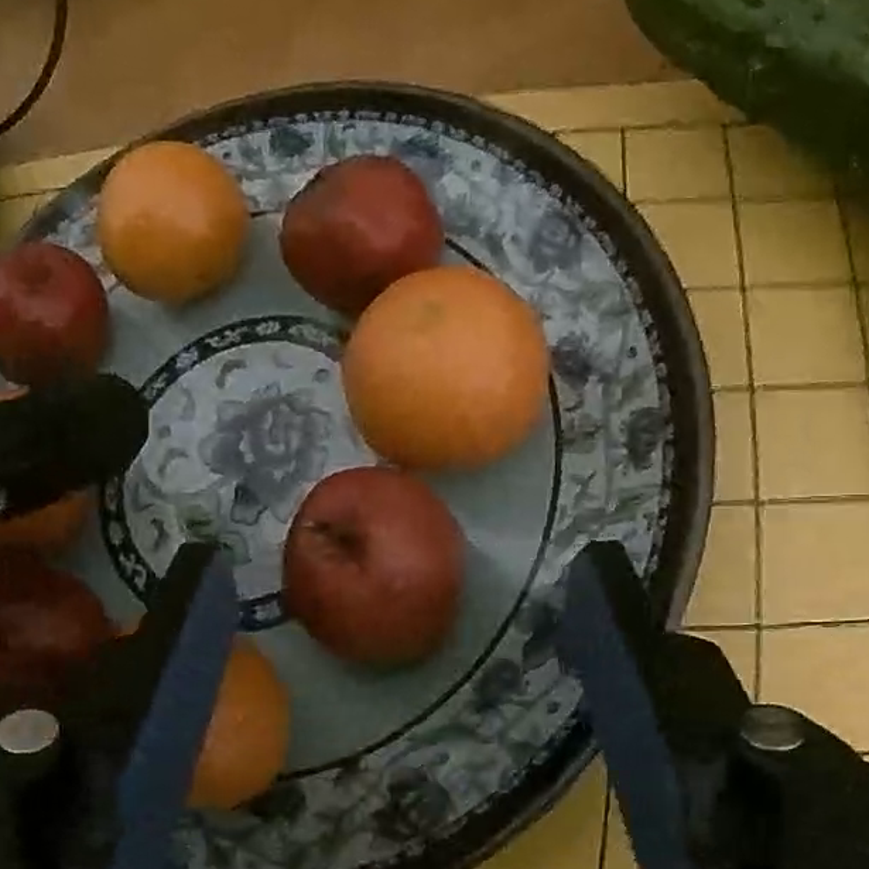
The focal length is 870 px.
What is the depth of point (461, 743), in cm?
12.8
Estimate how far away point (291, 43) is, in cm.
25.4
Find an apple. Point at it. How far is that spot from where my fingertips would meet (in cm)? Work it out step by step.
Where the fingertips would meet: at (413, 575), depth ≈ 12.9 cm
Apple: at (376, 565), depth ≈ 12.3 cm
Ahead = object depth - fingertip depth = 12.3 - 12.9 = -0.6 cm
Right of the fingertips ≈ -0.5 cm
Down from the fingertips ≈ -0.3 cm
Straight-line distance = √(ahead² + right² + down²) = √((-0.6)² + (-0.5)² + (-0.3)²) = 0.8 cm
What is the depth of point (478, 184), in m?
0.182
